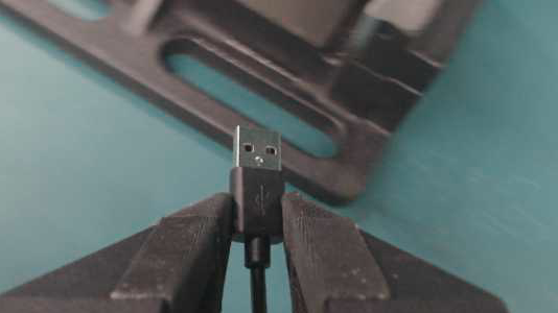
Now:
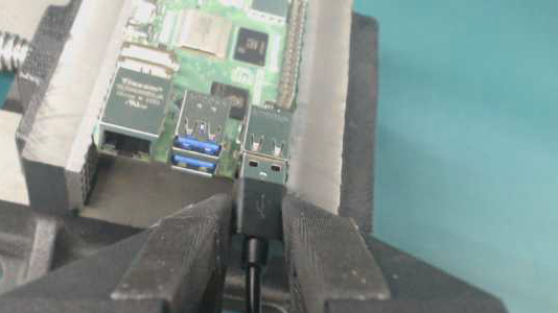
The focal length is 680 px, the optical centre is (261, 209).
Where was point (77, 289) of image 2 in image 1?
on the gripper
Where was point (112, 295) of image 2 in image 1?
on the gripper
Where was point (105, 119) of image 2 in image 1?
out of view
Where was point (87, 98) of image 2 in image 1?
out of view
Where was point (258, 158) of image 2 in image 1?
moved
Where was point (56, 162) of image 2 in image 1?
out of view
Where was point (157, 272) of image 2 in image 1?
on the gripper
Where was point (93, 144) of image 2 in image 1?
out of view
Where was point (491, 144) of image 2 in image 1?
out of view
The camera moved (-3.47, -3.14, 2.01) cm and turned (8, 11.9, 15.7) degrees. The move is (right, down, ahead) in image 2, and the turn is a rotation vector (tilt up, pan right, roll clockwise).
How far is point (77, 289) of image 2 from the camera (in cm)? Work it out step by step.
Same point in image 1: it moves with the camera, so can't triangulate
Estimated depth ≈ 9.7 cm
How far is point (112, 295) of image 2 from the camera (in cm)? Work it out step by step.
Same point in image 1: it moves with the camera, so can't triangulate
Estimated depth ≈ 9.6 cm
